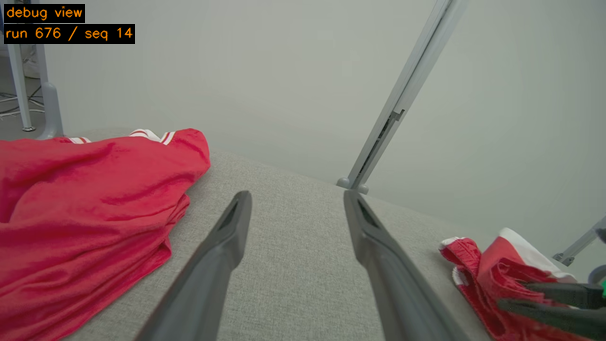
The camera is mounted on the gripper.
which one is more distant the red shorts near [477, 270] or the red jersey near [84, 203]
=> The red shorts.
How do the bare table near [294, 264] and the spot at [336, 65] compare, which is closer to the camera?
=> The bare table near [294, 264].
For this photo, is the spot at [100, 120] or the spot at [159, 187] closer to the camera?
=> The spot at [159, 187].
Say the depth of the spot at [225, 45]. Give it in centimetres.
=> 61.0 cm.
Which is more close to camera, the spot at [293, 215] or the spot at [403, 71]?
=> The spot at [293, 215].
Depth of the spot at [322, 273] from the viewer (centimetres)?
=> 22.9 cm.
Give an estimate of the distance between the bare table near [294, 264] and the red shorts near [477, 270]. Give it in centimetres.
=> 20.9 cm.
